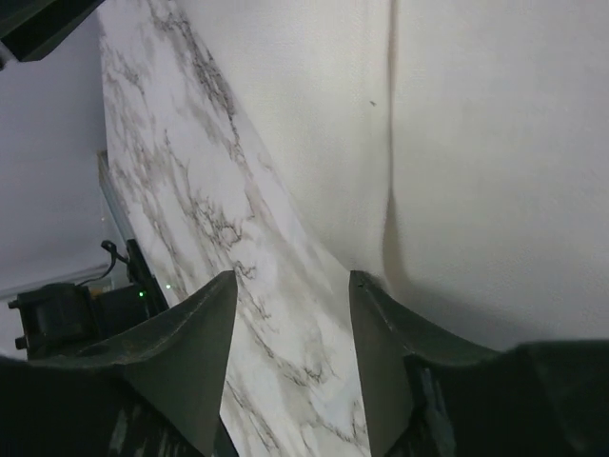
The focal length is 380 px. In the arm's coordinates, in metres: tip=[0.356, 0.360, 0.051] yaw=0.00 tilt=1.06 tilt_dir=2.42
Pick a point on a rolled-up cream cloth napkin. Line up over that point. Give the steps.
Rolled-up cream cloth napkin: pixel (434, 130)
Going straight down, the gripper lands at: (347, 263)
Gap right in the image ≈ 0.041 m
Gap up in the image ≈ 0.057 m
Image right, in the arm's axes = (cos(yaw), sin(yaw)) = (cos(0.00), sin(0.00)) = (1.000, 0.000)
Image up, in the arm's axes = (-sin(yaw), cos(yaw)) = (0.000, 1.000)
Move = gap right · image right + gap up · image up = 0.041 · (1.000, 0.000) + 0.057 · (0.000, 1.000) = (0.041, 0.057) m
Target = tip + move = (0.356, 0.360) + (0.041, 0.057) = (0.397, 0.417) m
Distance to move = √(0.041² + 0.057²) = 0.070 m
Lined up before the move (within 0.02 m)? 0.070 ≥ 0.02, so no
